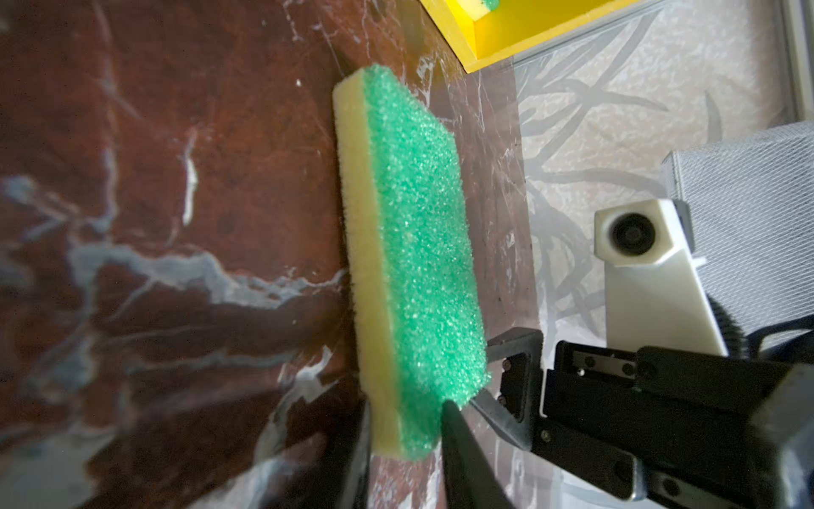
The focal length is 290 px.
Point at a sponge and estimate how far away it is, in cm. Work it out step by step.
Position in the image: (419, 322)
Edge pixels: (390, 70), (432, 449)
Size in the image = √((432 − 390)² + (449 − 70)²) = 381 px
Real size ≈ 12.1 cm
Depth = focal length × real size ÷ size in the image = 290 × 12.1 ÷ 381 = 9.2 cm
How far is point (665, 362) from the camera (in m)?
0.134
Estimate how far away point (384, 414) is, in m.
0.087
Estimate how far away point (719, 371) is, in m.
0.119
